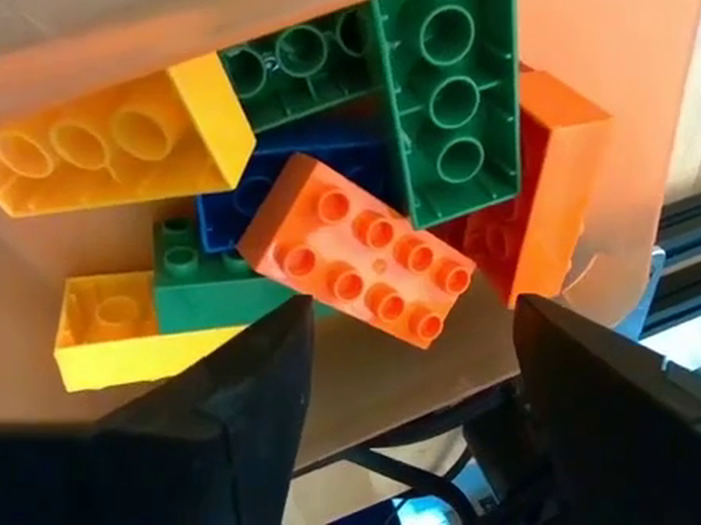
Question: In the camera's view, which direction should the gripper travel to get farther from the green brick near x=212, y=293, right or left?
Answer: Right

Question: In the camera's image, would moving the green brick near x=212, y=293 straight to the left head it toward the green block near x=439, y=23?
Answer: No

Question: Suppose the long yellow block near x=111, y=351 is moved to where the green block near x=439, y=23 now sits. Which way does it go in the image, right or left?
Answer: Right

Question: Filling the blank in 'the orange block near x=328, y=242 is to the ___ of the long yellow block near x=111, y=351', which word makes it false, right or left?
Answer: Left

